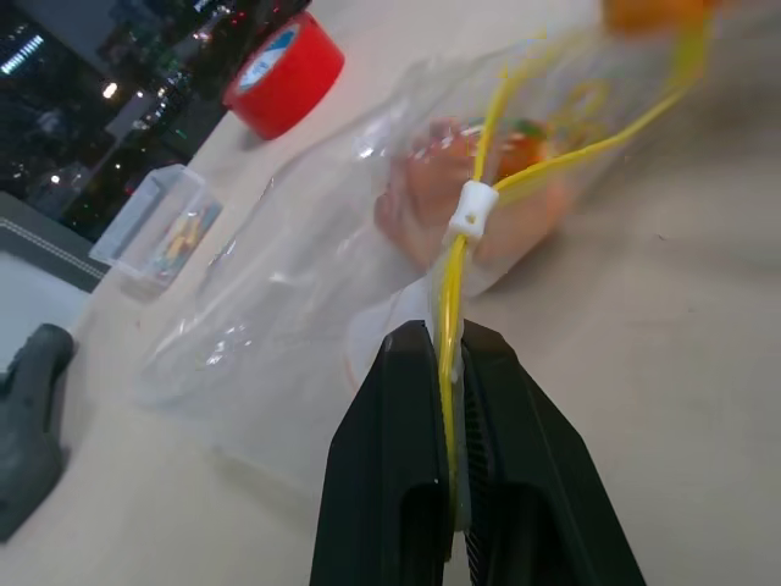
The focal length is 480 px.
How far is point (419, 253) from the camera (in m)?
0.164
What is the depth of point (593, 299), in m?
0.139
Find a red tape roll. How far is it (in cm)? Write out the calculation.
Location: (294, 70)
Endpoints: (244, 120), (327, 37)
Size in the image = sqrt((327 - 244)^2 + (120 - 37)^2) = 117 px
Physical size: about 10.0 cm
Distance from the camera = focal length * physical size / size in the image = 480 * 10.0 / 117 = 41.0 cm
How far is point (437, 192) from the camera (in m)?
0.156
